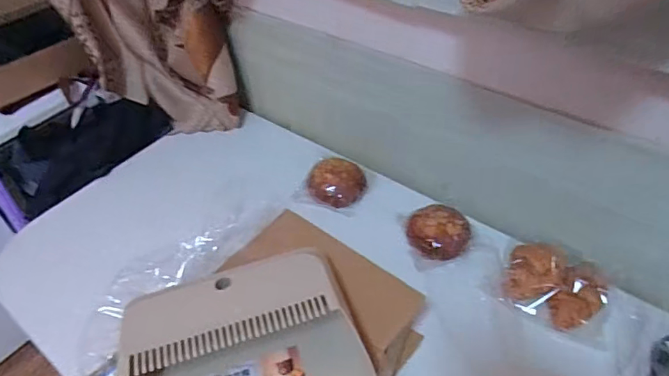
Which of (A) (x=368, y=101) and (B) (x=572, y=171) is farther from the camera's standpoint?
(A) (x=368, y=101)

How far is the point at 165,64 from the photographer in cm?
109.8

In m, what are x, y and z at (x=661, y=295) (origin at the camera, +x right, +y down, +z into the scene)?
(0.451, 0.149, 0.675)

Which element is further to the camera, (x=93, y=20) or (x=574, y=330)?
(x=93, y=20)

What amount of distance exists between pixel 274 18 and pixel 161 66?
33.1cm

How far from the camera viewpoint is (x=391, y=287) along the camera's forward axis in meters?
0.648

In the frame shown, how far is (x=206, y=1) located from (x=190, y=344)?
65.7 centimetres

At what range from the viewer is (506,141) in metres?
0.771

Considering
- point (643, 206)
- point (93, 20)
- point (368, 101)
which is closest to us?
point (643, 206)

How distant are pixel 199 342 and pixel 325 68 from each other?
57.6 cm

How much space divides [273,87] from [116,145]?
37.3 centimetres

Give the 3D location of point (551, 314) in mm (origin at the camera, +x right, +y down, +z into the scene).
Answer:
(311, 182, 701)

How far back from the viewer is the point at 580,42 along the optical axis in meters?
0.567

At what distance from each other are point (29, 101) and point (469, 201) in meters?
0.941

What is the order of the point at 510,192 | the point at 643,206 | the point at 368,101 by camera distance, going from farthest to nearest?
the point at 368,101
the point at 510,192
the point at 643,206

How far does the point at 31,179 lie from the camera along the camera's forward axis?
1.029 metres

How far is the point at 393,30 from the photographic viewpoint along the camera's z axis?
2.501 ft

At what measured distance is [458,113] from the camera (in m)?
0.799

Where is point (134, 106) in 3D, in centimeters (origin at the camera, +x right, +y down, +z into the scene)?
(-45.2, -18.5, 110.7)

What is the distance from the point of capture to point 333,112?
990mm

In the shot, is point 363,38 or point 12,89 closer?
point 363,38

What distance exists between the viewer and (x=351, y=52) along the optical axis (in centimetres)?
86.2

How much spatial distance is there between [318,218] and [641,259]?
0.483 m
